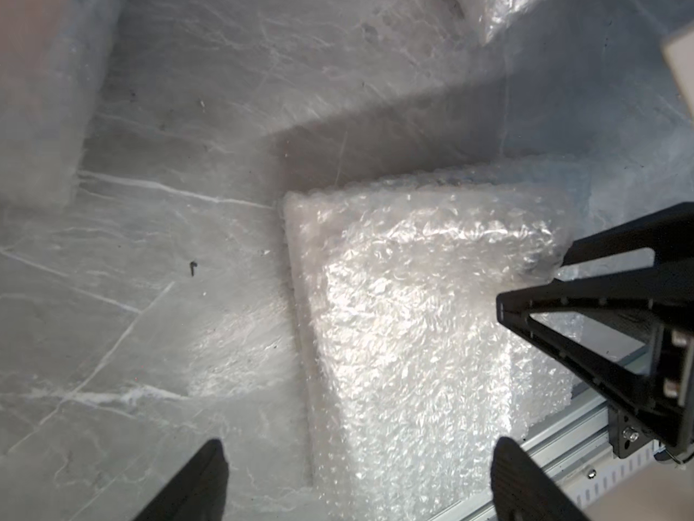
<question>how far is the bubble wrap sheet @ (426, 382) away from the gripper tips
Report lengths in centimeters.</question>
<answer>10.5 cm</answer>
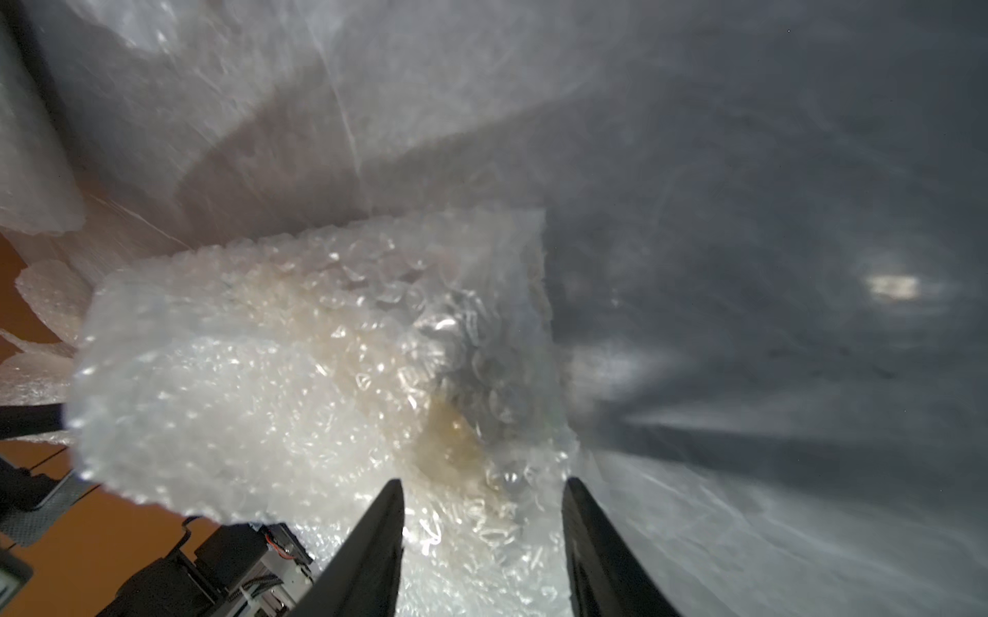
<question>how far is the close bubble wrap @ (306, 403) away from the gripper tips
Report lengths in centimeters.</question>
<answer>6.9 cm</answer>
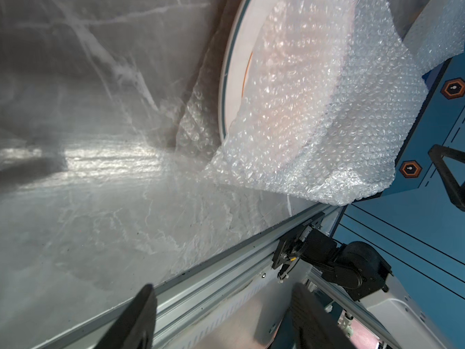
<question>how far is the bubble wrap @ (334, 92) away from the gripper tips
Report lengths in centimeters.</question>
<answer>21.6 cm</answer>
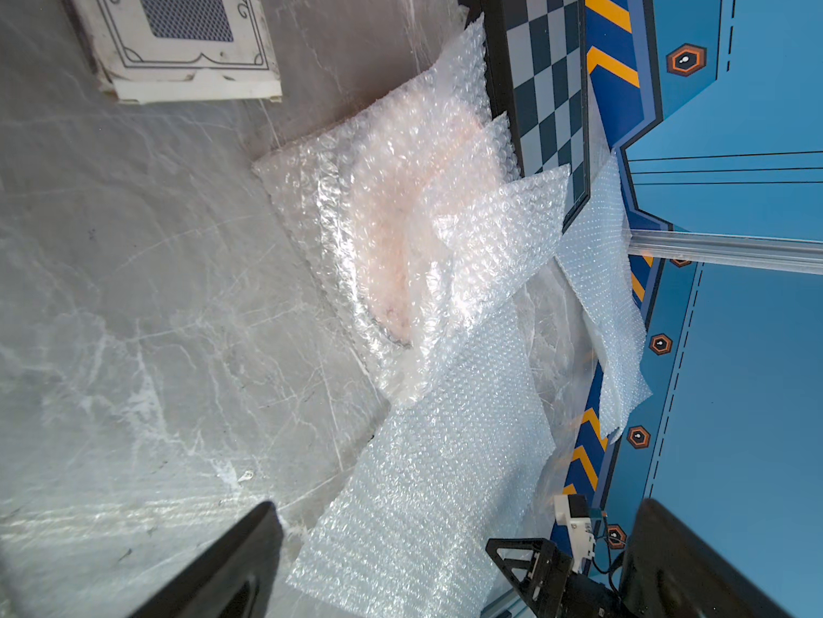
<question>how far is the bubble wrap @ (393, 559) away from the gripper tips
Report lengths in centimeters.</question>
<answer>29.4 cm</answer>
